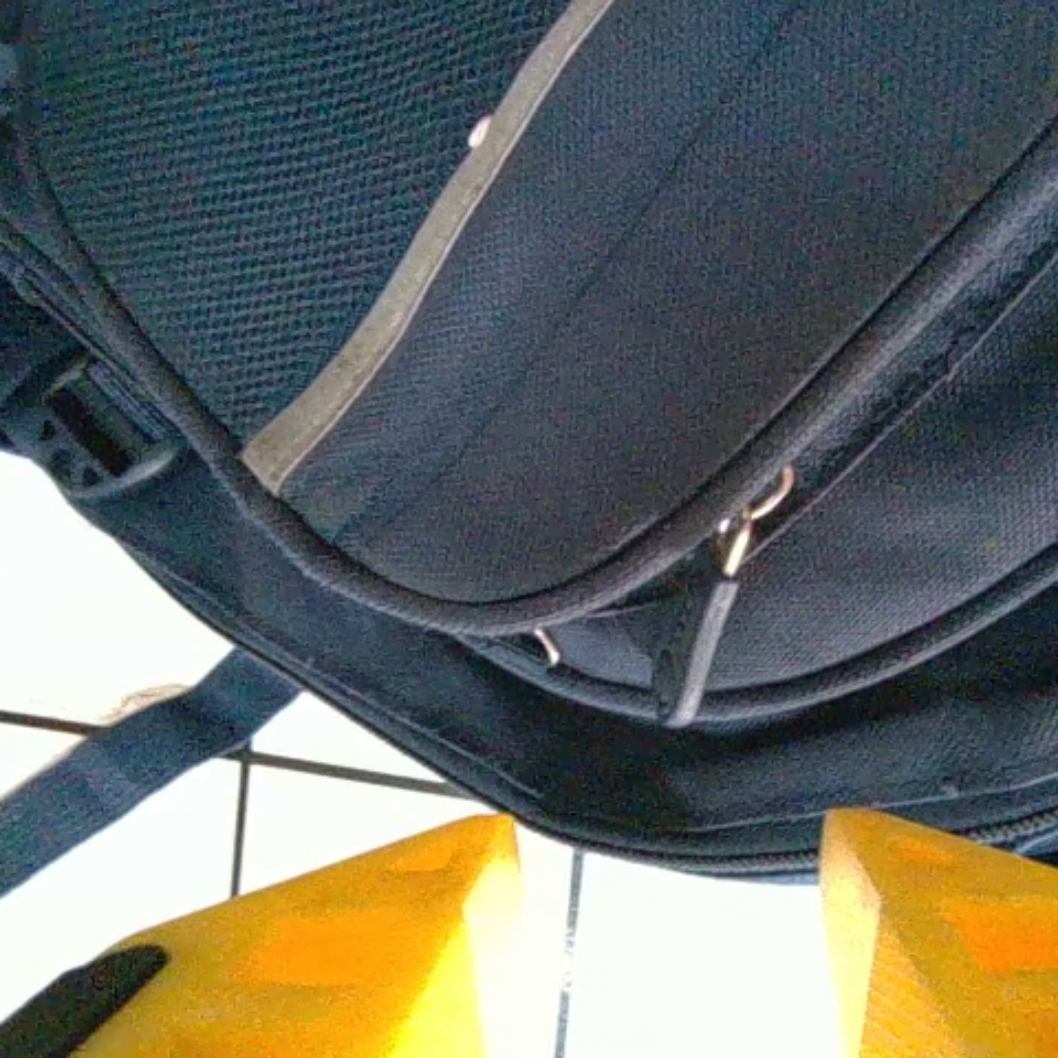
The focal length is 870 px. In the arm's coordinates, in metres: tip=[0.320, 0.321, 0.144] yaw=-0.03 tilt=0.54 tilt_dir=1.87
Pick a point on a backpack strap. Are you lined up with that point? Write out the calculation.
Backpack strap: at (73, 799)
Where the gripper would land: (763, 695)
Offset right in the picture ≈ -0.197 m
Offset up in the picture ≈ -0.031 m
Picture right, in the arm's axes = (cos(yaw), sin(yaw)) = (cos(-0.03), sin(-0.03)) = (1.000, -0.030)
Picture up, in the arm's axes = (-sin(yaw), cos(yaw)) = (0.030, 1.000)
Move = offset right · picture right + offset up · picture up = -0.197 · (1.000, -0.030) + (-0.031) · (0.030, 1.000) = (-0.198, -0.025) m
New position = tip + move = (0.320, 0.321) + (-0.198, -0.025) = (0.122, 0.296) m
Length of the move = √((-0.198)² + (-0.025)²) = 0.200 m
Lined up (within 0.02 m)? 0.200 ≥ 0.02, so no
